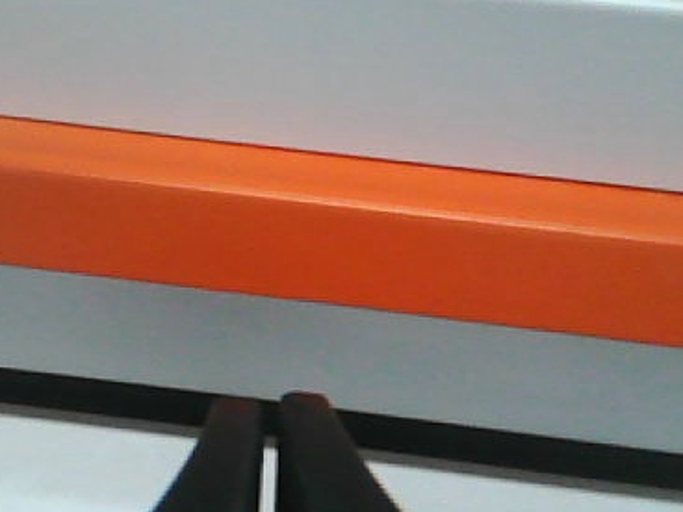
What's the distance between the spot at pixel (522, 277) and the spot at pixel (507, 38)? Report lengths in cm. 4.6
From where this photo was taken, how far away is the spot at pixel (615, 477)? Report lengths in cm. 22.5
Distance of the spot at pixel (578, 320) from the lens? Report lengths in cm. 18.3
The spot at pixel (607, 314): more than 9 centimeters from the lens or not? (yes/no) Yes.
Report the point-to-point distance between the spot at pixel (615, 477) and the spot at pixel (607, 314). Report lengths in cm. 6.1
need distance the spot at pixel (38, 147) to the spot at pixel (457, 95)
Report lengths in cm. 8.5
